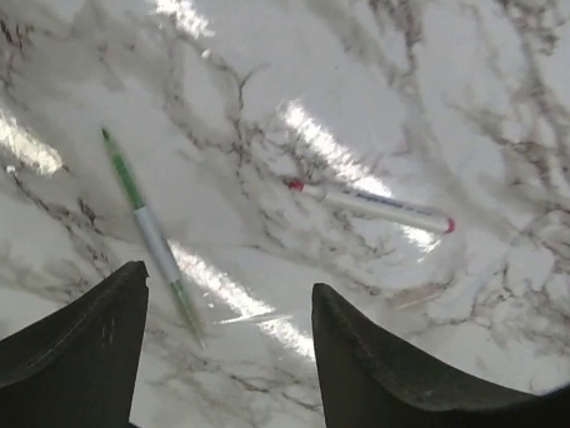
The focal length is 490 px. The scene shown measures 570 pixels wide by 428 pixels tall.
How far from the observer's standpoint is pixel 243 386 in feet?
1.07

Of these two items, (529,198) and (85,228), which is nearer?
(85,228)

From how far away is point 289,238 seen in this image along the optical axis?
30.3 cm

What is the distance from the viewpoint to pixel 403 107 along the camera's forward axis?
29.7 centimetres

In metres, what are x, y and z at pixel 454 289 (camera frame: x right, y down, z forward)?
(0.117, 0.053, 0.347)

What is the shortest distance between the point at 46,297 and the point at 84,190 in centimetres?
6.9

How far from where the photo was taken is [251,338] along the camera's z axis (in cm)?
31.7

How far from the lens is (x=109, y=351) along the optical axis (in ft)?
0.35

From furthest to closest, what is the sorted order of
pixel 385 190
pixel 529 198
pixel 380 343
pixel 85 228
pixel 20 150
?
1. pixel 529 198
2. pixel 385 190
3. pixel 85 228
4. pixel 20 150
5. pixel 380 343

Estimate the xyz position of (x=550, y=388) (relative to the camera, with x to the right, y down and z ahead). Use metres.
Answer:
(0.213, 0.141, 0.402)

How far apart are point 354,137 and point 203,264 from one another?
0.12 metres

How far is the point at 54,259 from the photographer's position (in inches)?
10.57

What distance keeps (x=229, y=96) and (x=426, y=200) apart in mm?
142

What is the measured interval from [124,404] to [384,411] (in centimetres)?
7.6

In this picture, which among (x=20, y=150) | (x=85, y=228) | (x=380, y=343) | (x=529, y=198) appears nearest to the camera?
(x=380, y=343)

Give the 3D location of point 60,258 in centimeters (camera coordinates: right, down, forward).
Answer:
(-12.8, 2.5, 26.9)

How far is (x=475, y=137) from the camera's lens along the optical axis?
31.6cm

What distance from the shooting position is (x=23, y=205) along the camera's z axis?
25.6cm

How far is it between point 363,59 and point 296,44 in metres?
0.04

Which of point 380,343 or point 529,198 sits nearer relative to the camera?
point 380,343

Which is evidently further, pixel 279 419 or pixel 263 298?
pixel 279 419

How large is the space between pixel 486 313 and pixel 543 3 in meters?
0.20

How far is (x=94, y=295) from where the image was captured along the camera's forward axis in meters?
0.12
